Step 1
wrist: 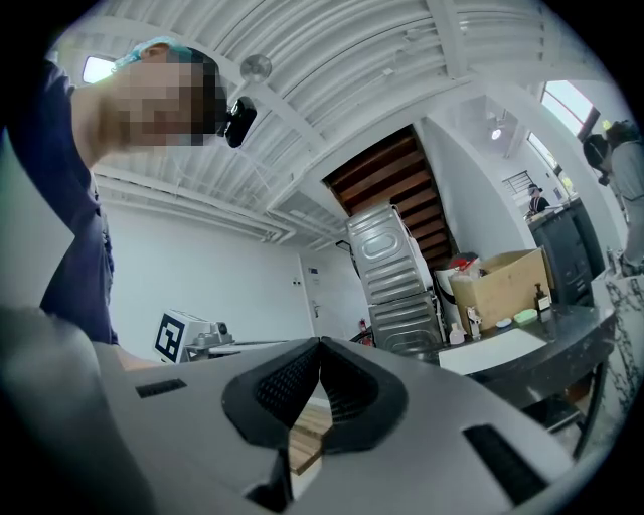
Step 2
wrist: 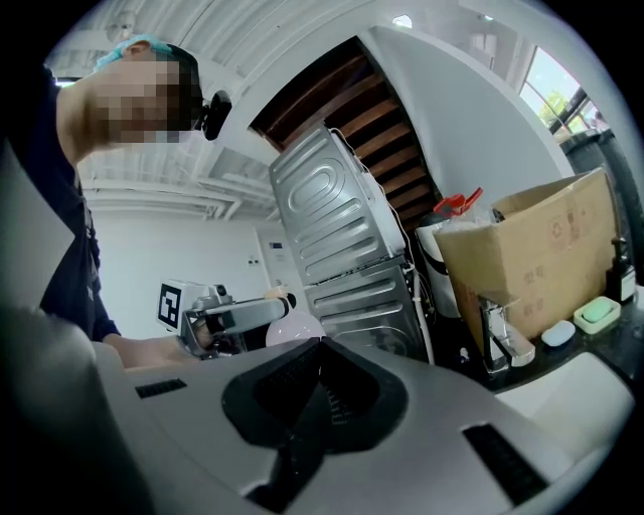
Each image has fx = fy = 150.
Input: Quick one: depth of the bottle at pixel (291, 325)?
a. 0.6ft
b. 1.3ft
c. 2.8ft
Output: a
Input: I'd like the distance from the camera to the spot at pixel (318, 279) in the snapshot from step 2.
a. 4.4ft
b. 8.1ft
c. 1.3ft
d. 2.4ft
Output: d
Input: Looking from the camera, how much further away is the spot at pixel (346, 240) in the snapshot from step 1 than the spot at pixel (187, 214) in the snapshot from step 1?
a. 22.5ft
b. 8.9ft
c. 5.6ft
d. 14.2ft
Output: c
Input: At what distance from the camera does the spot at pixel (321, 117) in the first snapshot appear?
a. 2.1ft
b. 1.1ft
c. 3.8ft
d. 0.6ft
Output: c
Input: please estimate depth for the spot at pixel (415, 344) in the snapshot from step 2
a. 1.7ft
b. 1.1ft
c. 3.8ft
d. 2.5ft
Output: a
